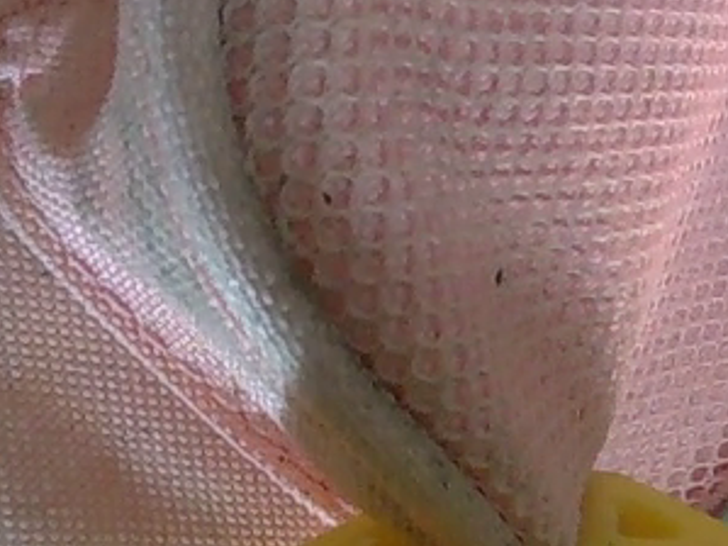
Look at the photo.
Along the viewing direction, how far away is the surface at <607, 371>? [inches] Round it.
4
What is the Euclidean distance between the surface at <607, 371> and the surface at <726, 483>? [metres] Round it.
0.03
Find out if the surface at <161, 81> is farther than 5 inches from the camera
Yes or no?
No
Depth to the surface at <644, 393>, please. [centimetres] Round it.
11
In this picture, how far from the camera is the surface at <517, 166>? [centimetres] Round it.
9
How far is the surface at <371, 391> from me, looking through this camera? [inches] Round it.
3
